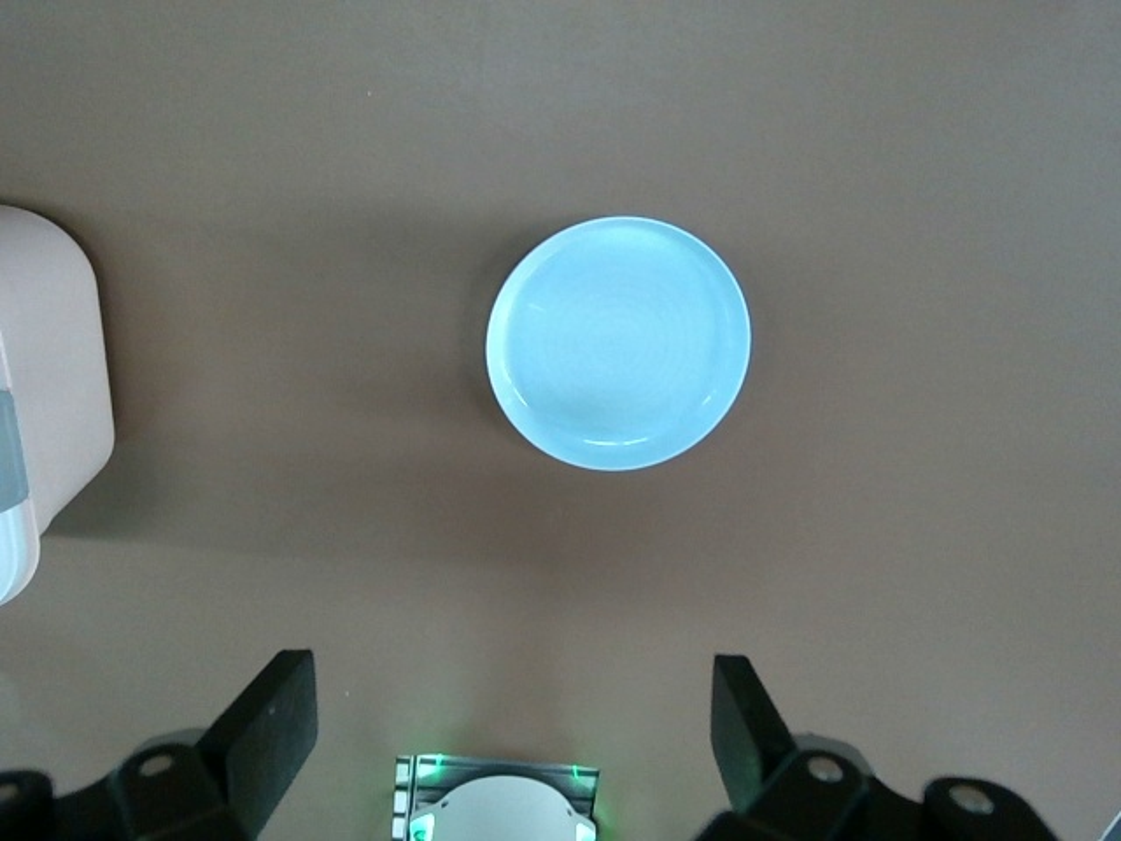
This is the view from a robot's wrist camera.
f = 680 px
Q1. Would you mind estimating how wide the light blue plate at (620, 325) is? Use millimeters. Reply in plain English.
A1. The estimated width of the light blue plate at (620, 325) is 183 mm.

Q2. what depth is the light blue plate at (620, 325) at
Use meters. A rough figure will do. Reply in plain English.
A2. The light blue plate at (620, 325) has a depth from the camera of 0.48 m.

